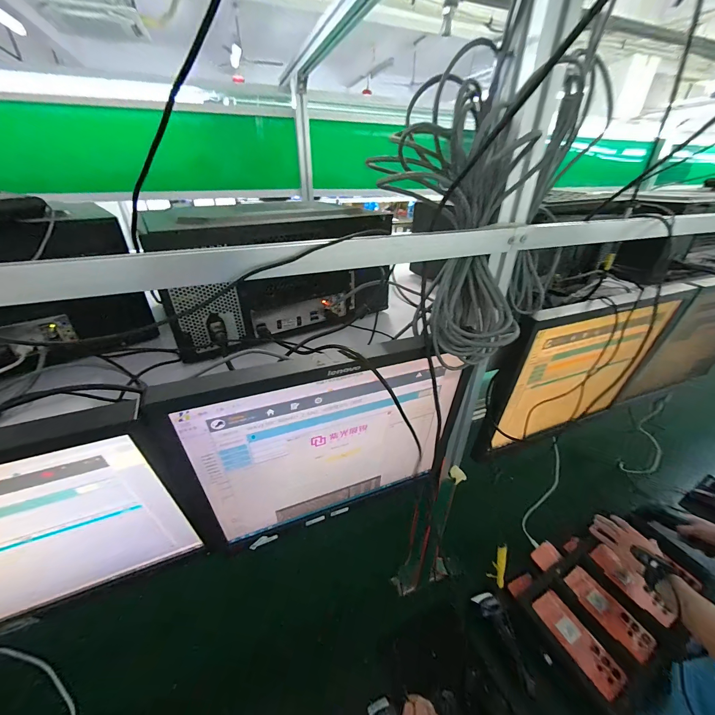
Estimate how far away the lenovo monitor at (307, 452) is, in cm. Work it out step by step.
Edges: (164, 463), (435, 406)
Physical size ≈ 35.6 cm
Apparent size = sqrt((435 - 164)^2 + (463 - 406)^2) = 277 px
Focal length ≈ 300 px
Distance from the camera = focal length * physical size / apparent size = 300 * 35.6 / 277 = 38.6 cm
